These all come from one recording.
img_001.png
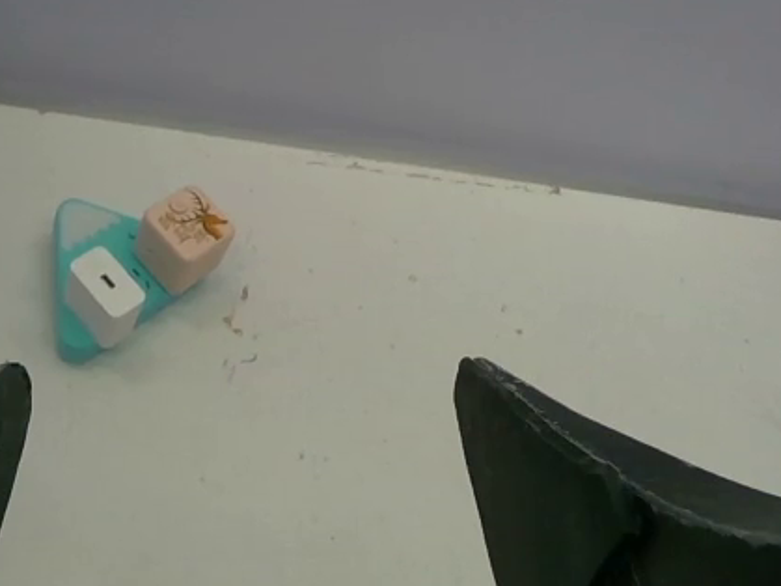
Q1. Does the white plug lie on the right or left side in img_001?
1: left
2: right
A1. 1

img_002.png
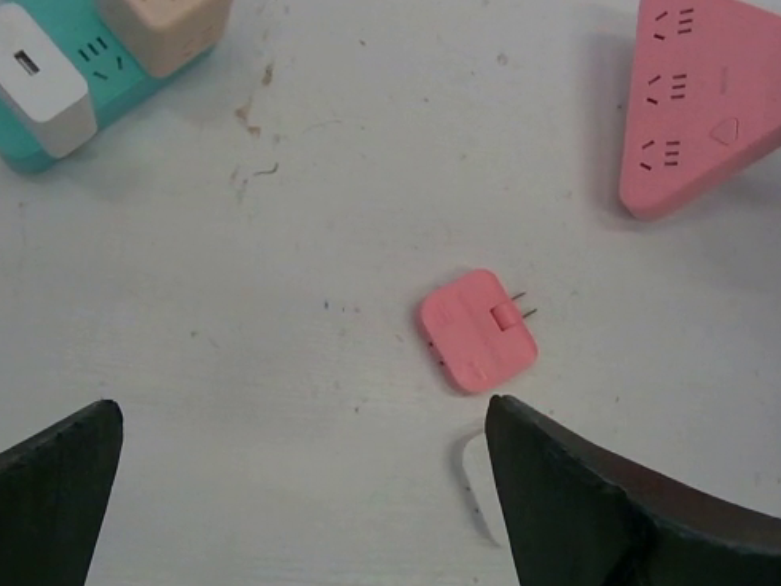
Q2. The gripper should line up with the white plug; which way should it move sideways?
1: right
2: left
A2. 2

